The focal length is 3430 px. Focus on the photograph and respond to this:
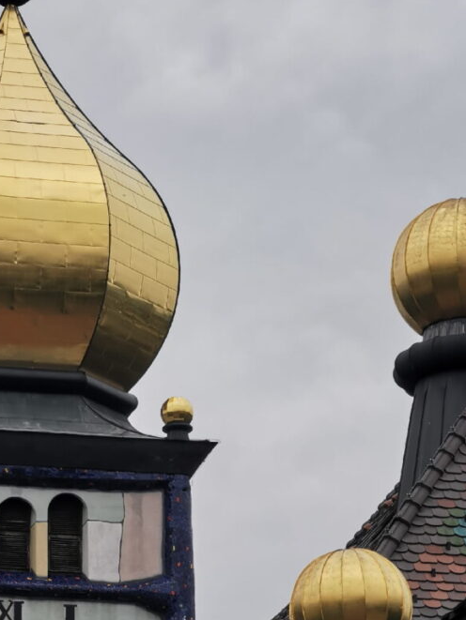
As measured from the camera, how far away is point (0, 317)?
3708 centimetres

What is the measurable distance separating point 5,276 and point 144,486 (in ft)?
8.91

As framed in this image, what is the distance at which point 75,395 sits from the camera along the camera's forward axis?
37504mm

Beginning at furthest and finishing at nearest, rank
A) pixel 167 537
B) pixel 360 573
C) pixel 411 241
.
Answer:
pixel 167 537, pixel 411 241, pixel 360 573

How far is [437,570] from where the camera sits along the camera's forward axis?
796 inches

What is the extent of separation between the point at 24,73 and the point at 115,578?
6437 millimetres

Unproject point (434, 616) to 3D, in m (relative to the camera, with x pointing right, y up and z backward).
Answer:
(1.17, -1.78, -19.91)

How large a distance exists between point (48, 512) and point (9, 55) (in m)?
5.99

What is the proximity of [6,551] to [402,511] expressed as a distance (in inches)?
635

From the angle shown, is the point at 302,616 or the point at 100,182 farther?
the point at 100,182

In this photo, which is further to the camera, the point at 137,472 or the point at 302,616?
the point at 137,472

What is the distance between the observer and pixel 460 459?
21.1 m

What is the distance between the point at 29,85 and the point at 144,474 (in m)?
5.13

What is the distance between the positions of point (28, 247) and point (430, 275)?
50.9 ft

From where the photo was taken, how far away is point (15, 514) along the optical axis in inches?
1444

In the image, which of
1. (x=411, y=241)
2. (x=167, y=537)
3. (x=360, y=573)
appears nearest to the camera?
(x=360, y=573)

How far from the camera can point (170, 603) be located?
119 ft

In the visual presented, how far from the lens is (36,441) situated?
36.7 metres

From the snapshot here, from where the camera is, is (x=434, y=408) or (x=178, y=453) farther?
(x=178, y=453)

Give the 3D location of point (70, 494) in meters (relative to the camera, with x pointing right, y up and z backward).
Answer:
(-1.73, -1.98, -36.70)

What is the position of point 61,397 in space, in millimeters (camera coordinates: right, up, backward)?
(-1871, -954, -37473)

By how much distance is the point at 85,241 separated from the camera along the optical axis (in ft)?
122

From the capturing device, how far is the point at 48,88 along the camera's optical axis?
3937 centimetres
